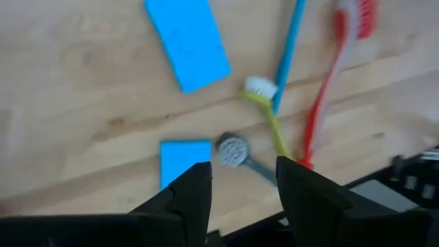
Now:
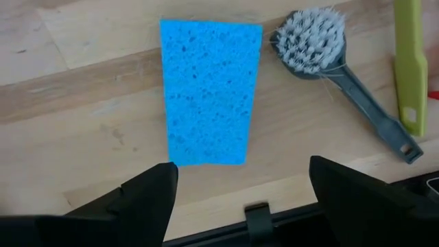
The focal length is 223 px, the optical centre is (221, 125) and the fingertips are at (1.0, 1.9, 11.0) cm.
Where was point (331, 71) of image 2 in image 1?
[244, 162]
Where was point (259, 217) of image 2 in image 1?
[215, 239]
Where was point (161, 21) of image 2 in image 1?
[161, 143]
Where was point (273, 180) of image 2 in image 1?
[223, 214]
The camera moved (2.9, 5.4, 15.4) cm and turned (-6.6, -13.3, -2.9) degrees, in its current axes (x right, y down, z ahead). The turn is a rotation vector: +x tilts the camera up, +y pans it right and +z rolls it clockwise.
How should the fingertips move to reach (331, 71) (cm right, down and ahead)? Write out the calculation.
In image 1: (244, 162)
Lens distortion: small
Corrected for the turn = (244, 162) rotated by (6.6, 13.3, 2.9) degrees = (297, 140)
Disparity in y = 140 − 71 = 69 px
Pixels from centre = 140 − 125 = 15 px
Depth = (focal length × move down − pixels from centre × move ahead) / disparity = (223 × 5.4 − 15 × 15.4) / 69 = (1204.2 − 231) / 69 = 973.2 / 69 = 14.1 cm
Right of the camera = (x − centre x) × depth / focal length = (331 − 221) × 14.1 / 223 = 7.0 cm
Down from the camera = (y − centre y) × depth / focal length = (71 − 125) × 14.1 / 223 = -3.4 cm
From the fingertips = (right, down, depth) − fingertips = (7.0, -3.4, 14.1) − (1.0, 1.9, 11.0) = (6.0, -5.3, 3.1) cm
Between the fingers? no
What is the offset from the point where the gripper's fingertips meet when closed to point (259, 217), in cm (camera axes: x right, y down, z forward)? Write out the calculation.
In image 1: (215, 239)
Lens distortion: small
Corrected for the turn = (215, 239) rotated by (6.6, 13.3, 2.9) degrees = (261, 211)
Disparity in y = 211 − 217 = -6 px, too small to triangulate
Depth by eye ≈ 22.9 cm
Right of the camera = (x − centre x) × depth / focal length = (259 − 221) × 22.9 / 223 = 3.9 cm
Down from the camera = (y − centre y) × depth / focal length = (217 − 125) × 22.9 / 223 = 9.4 cm
From the fingertips = (right, down, depth) − fingertips = (3.9, 9.4, 22.9) − (1.0, 1.9, 11.0) = (2.9, 7.5, 11.9) cm
Between the fingers? no
